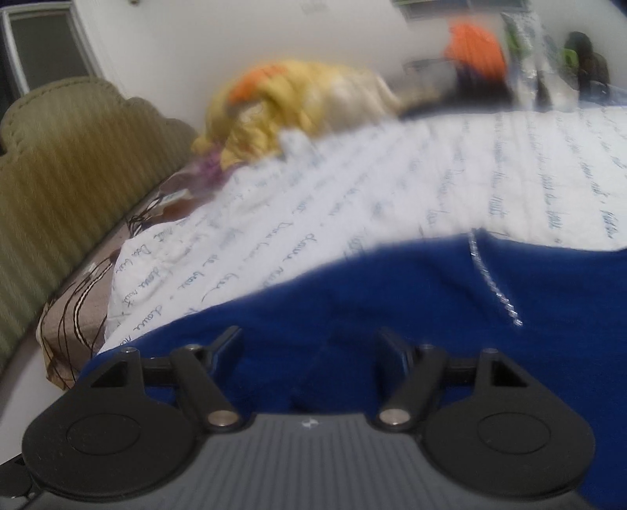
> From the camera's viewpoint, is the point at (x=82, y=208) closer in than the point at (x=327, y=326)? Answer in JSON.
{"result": false}
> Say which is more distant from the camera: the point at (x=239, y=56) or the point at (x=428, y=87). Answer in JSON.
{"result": "point at (x=239, y=56)"}
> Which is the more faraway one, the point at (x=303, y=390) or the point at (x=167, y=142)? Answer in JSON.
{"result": "point at (x=167, y=142)"}
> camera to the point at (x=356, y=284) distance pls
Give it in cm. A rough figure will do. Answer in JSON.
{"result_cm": 24}
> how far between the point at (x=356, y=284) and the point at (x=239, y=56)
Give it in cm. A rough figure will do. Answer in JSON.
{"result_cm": 213}
